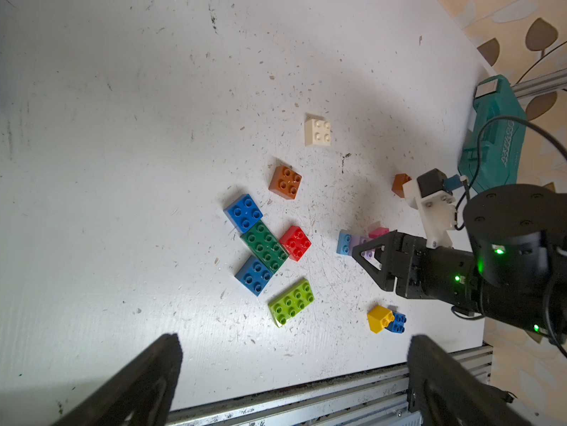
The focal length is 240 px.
A scan reads the image's pixels row by row starting from the top. Which does it reach first, the green long brick @ (297, 298) or the blue brick @ (242, 212)?
The blue brick.
If the robot must leave behind whichever item appears nearer the bottom of the photo, which of the green long brick @ (297, 298) or the blue brick @ (242, 212) does it take?
The blue brick.
Suppose a check flags an error unless the blue brick @ (242, 212) sits left of the gripper from the camera's view. Would the check pass?
Yes.
